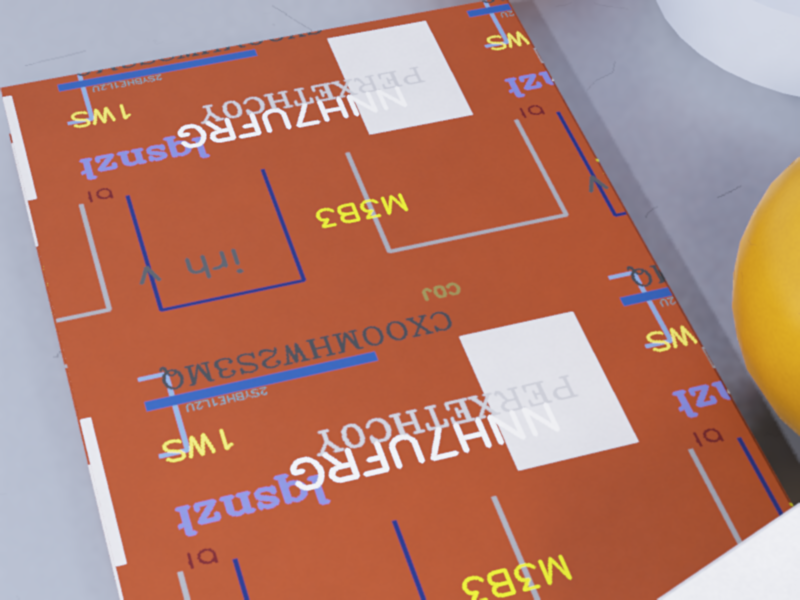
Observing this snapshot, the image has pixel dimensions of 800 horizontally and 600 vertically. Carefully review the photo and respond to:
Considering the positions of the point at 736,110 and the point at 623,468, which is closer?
the point at 623,468

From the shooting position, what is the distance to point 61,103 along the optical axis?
42.8 cm

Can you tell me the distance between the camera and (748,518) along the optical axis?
348 mm

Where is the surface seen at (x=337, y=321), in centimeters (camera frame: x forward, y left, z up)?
(38.1, 1.3, -0.5)

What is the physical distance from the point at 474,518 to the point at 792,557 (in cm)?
8.8

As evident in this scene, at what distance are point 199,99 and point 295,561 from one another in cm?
13.5

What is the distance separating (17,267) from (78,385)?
0.181 ft

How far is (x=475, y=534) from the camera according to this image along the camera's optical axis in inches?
13.55

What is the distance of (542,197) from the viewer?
0.41 metres

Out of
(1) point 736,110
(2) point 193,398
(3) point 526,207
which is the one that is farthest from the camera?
(1) point 736,110

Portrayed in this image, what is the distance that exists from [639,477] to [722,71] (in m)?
0.15

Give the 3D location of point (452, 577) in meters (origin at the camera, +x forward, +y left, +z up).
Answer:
(0.337, -0.010, -0.052)

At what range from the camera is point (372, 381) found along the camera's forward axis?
370mm

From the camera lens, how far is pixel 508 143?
1.379 feet

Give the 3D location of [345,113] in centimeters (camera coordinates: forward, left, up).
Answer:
(42.7, 1.3, 4.4)

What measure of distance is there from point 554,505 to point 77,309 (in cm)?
11.0

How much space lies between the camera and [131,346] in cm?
37.6

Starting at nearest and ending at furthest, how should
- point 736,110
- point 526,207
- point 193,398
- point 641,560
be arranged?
1. point 641,560
2. point 193,398
3. point 526,207
4. point 736,110

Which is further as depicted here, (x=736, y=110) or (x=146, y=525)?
(x=736, y=110)

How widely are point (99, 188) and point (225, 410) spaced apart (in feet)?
0.24

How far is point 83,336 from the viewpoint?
0.38 metres

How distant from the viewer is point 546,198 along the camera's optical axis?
0.41 meters

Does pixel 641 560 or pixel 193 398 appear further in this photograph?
pixel 193 398
